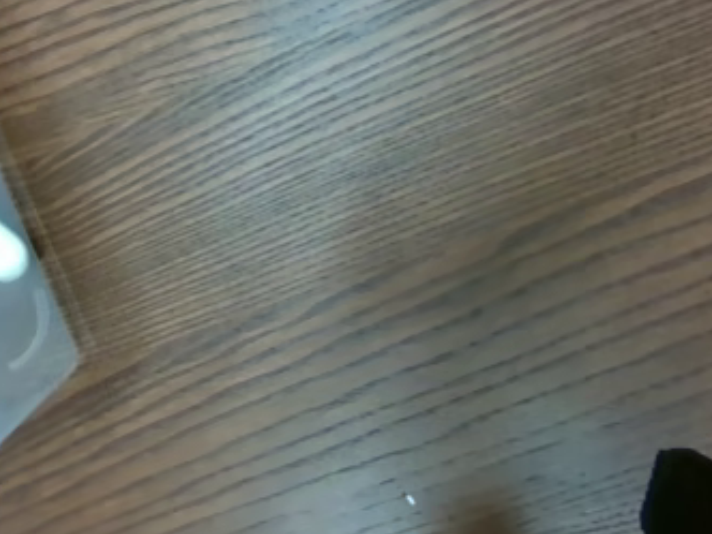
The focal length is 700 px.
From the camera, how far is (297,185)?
267 mm

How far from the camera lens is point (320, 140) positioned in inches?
10.34

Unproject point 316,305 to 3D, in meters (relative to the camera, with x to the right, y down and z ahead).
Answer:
(-0.016, 0.015, 0.276)

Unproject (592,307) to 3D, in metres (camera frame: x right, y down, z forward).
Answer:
(0.088, 0.015, 0.268)

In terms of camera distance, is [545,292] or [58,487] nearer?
[545,292]

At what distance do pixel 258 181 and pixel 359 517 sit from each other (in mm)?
145

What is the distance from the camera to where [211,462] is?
29.5 cm

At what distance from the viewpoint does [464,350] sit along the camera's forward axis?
27.6 centimetres

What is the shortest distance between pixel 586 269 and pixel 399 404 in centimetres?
8.8

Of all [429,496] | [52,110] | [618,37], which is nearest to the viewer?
[618,37]

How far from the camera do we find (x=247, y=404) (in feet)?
0.94

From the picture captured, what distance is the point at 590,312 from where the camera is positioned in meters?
0.27

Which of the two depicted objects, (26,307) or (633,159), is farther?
(26,307)

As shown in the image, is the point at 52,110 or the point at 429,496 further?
the point at 429,496

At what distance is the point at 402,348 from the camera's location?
27.7cm

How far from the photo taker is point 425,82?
0.26 metres

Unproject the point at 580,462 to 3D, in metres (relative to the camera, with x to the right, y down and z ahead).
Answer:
(0.087, 0.076, 0.281)

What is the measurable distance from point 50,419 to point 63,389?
0.01 meters

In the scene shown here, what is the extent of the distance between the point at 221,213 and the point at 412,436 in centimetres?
11.7

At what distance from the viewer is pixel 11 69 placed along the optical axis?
0.872 ft

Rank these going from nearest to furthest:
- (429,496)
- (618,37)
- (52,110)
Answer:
(618,37)
(52,110)
(429,496)

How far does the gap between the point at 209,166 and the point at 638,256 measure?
6.48 inches

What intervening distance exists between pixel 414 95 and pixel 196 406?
154mm
